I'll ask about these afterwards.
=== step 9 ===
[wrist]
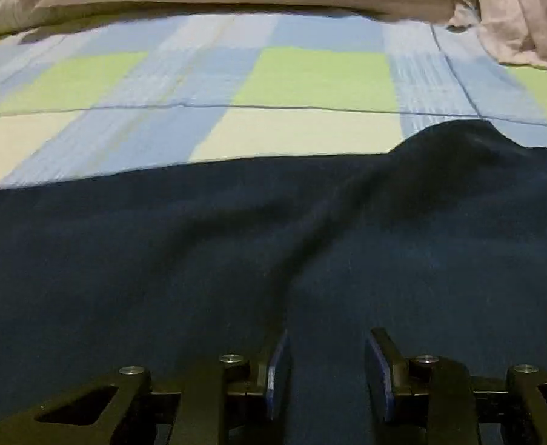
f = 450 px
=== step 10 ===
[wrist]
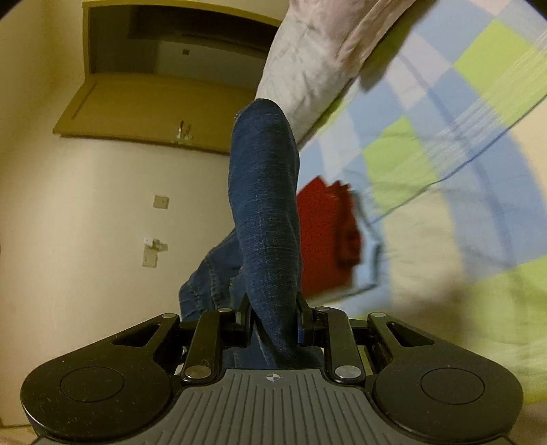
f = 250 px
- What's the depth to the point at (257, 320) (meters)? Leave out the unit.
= 0.104
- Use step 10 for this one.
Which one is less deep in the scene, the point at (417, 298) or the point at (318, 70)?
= point at (417, 298)
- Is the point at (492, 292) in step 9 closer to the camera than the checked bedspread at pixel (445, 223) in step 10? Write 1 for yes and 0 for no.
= 1
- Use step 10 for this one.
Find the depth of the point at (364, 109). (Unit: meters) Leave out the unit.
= 0.494
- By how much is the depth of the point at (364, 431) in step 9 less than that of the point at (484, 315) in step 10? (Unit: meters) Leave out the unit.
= 0.094
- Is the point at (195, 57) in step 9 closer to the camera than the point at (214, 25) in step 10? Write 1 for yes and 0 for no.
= 1
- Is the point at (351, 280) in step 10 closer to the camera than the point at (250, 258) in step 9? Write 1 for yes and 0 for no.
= 0
